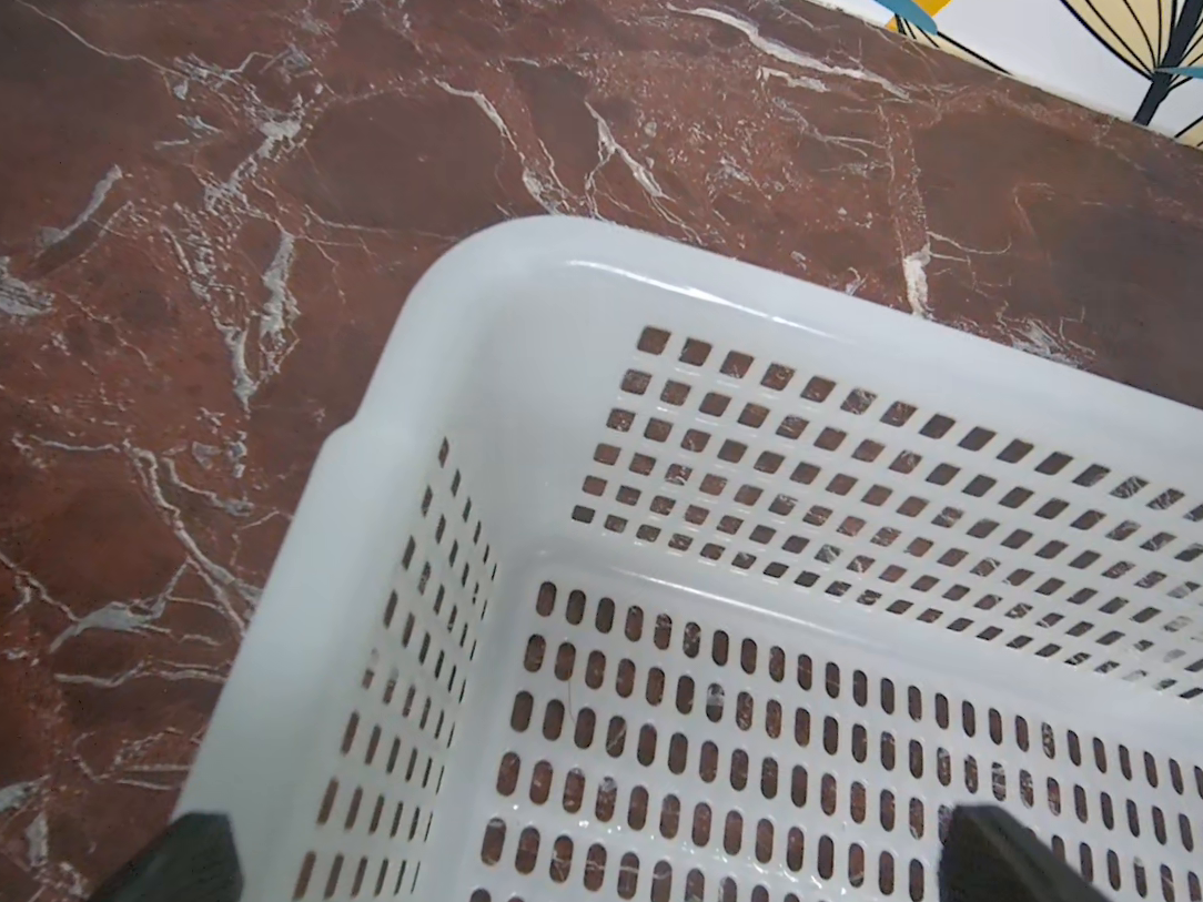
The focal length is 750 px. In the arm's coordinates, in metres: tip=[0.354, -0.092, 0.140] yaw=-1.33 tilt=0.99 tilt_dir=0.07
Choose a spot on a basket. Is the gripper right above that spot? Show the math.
Basket: pixel (563, 273)
Spot straight below the gripper: (472, 843)
Gap right in the image ≈ 0.000 m
Gap up in the image ≈ 0.101 m
Image right, in the arm's axes = (cos(yaw), sin(yaw)) = (cos(-1.33), sin(-1.33)) = (0.238, -0.971)
Image up, in the arm's axes = (-sin(yaw), cos(yaw)) = (0.971, 0.238)
Move = gap right × image right + gap up × image up = 0.000 × (0.238, -0.971) + 0.101 × (0.971, 0.238) = (0.098, 0.024) m
Goal = tip + move = (0.354, -0.092) + (0.098, 0.024) = (0.452, -0.068) m
Length of the move = √(0.098² + 0.024²) = 0.101 m
Lined up (within 0.02 m)? 0.101 ≥ 0.02, so no
